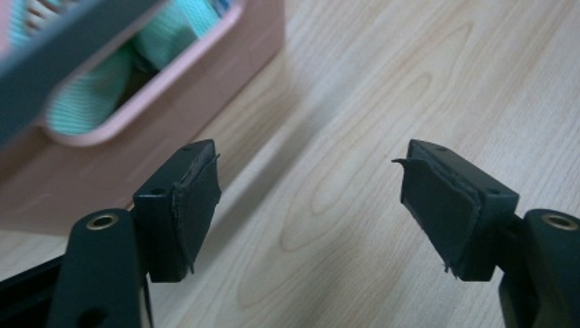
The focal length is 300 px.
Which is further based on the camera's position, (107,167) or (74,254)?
(107,167)

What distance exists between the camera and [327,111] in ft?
0.536

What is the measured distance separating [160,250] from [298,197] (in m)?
0.082

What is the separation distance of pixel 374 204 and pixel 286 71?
3.59 inches

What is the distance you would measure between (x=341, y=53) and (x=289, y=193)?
92mm

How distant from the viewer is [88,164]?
0.110 metres

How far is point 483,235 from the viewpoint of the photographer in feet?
0.231

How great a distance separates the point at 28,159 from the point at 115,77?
8.7cm

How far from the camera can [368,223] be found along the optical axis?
5.51 inches

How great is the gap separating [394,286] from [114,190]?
0.130m

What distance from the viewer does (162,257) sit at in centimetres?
7.4

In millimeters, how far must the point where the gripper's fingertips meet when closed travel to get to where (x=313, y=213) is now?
38

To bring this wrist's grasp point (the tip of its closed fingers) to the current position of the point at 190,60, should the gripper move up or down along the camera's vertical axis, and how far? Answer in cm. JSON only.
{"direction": "up", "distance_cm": 4.3}

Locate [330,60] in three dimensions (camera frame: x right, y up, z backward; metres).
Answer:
(0.024, 0.062, -0.176)

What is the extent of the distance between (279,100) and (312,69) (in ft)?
0.093

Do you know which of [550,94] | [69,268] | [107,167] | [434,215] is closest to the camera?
[69,268]

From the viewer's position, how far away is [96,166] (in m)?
0.113

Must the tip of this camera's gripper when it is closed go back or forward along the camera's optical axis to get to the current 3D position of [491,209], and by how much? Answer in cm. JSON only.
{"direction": "back", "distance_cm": 4.4}

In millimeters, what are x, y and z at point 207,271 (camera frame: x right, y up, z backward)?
(-38, -49, -136)

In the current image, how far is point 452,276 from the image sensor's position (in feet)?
0.423

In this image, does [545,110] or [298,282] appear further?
[545,110]

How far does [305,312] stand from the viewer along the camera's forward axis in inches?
5.03

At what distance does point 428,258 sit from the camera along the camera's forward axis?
0.132 metres

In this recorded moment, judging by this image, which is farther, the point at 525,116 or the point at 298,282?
the point at 525,116

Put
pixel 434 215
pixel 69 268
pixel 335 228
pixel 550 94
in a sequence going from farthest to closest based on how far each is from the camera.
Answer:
pixel 550 94, pixel 335 228, pixel 434 215, pixel 69 268

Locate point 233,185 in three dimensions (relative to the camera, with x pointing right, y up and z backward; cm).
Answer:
(-2.9, -1.1, -15.1)

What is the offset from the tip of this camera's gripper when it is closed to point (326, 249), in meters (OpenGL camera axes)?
(0.007, -0.037, -0.025)
